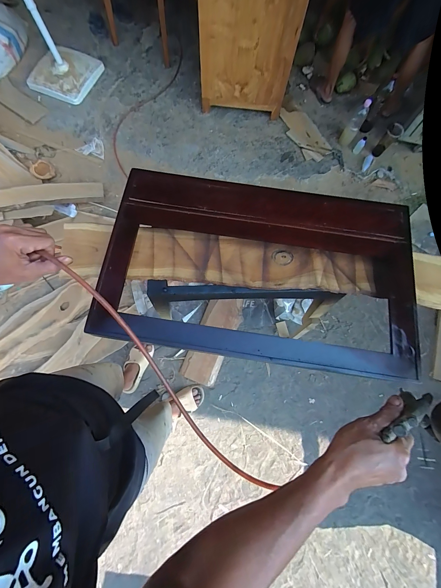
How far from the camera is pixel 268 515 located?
1.058ft

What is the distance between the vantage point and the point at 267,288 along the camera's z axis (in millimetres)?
659

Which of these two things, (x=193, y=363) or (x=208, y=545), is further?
(x=193, y=363)

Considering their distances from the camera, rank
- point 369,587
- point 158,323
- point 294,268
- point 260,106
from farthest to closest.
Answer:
point 260,106
point 369,587
point 294,268
point 158,323

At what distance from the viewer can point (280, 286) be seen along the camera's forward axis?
0.659 m

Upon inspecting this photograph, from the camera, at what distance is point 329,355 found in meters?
0.563

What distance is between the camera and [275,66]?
126.0 centimetres

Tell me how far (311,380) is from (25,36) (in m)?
2.575

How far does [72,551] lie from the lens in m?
0.222

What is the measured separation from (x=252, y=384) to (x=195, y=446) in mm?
404

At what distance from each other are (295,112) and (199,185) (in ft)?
4.277

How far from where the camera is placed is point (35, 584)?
17.5cm

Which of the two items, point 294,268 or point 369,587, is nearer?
point 294,268

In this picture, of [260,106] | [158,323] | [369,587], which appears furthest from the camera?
[260,106]

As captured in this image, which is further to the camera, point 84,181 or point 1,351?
point 84,181

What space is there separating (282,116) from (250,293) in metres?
1.382

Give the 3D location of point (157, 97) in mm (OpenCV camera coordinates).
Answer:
(-387, -1199, 1543)

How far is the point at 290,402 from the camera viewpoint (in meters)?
1.285

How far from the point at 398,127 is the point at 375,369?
4.805 ft

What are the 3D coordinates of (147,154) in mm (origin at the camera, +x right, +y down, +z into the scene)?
(-438, -833, 1510)

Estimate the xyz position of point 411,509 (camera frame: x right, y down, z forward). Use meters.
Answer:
(0.895, 1.013, 1.187)

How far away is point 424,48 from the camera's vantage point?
1200mm

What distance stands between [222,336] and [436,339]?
1.493 metres
